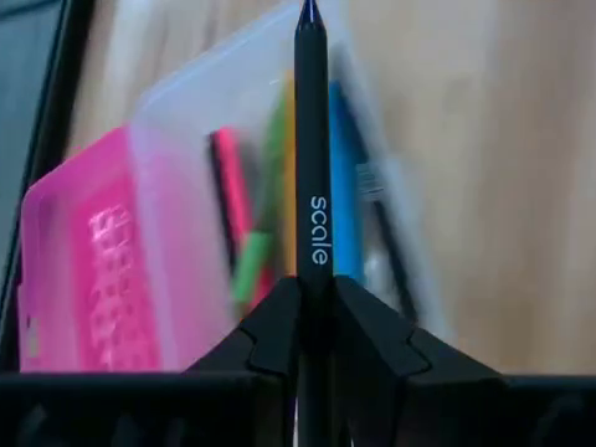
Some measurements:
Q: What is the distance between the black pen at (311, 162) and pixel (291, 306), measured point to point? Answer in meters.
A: 0.038
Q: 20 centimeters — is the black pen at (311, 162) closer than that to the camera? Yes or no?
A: yes
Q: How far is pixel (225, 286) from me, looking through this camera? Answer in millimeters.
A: 218
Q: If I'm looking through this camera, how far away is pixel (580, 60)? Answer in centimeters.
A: 16.1
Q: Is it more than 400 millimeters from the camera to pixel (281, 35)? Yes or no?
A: no
